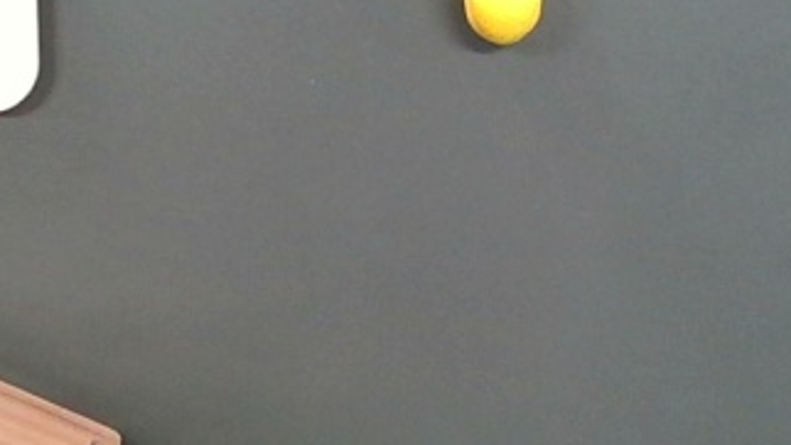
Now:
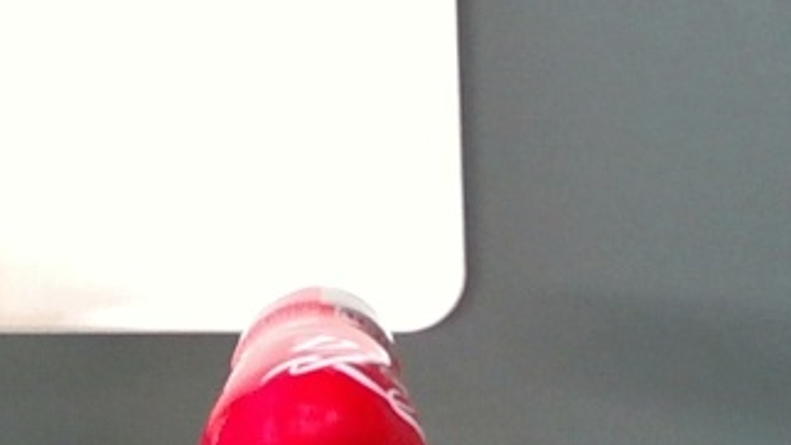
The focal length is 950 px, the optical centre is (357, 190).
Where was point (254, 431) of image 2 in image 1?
moved
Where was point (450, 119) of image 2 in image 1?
out of view
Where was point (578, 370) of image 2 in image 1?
[133, 152]
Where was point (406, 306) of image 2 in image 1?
out of view
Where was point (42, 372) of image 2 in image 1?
out of view
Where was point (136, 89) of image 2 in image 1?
out of view
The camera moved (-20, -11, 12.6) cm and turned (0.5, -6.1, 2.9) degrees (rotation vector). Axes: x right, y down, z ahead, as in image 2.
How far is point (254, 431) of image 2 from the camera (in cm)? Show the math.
Match in image 1: it moved, so can't triangulate
Estimated depth ≈ 16.4 cm
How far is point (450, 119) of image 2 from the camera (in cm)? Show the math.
Match in image 1: out of view, so can't triangulate
Estimated depth ≈ 49.7 cm
